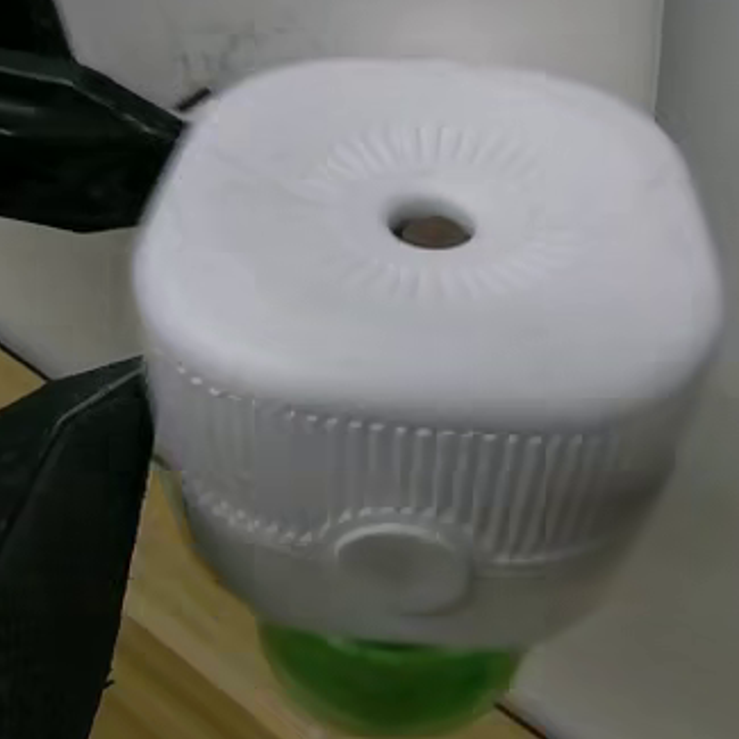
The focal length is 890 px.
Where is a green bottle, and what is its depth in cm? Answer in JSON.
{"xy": [389, 676], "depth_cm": 10.2}
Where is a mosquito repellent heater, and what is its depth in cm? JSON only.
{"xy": [433, 324], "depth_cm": 7.6}
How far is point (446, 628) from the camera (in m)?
0.086
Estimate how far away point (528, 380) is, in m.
0.073
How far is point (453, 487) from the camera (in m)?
0.075
